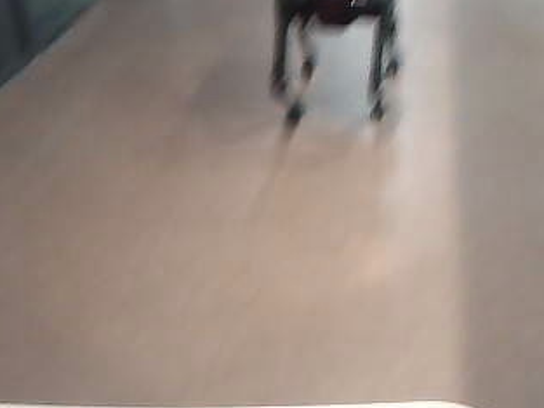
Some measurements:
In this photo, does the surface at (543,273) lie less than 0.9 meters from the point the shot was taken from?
no
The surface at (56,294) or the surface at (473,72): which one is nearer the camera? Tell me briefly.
The surface at (56,294) is closer to the camera.
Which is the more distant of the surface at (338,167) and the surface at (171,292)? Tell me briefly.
The surface at (338,167), it's more distant.
